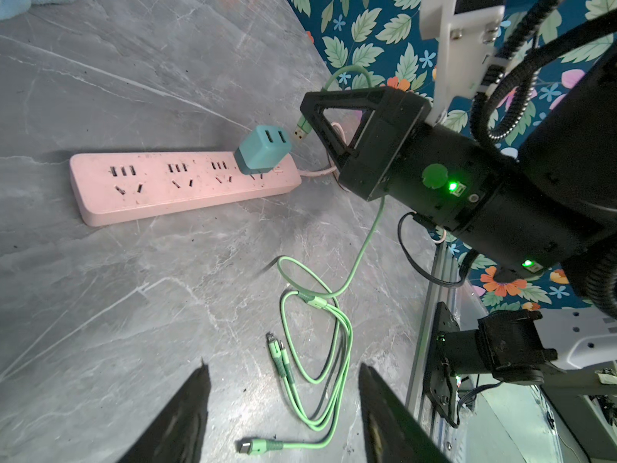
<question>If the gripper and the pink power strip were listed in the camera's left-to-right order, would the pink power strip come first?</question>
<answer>Yes.</answer>
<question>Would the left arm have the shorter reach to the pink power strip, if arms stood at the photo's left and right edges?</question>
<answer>Yes.</answer>
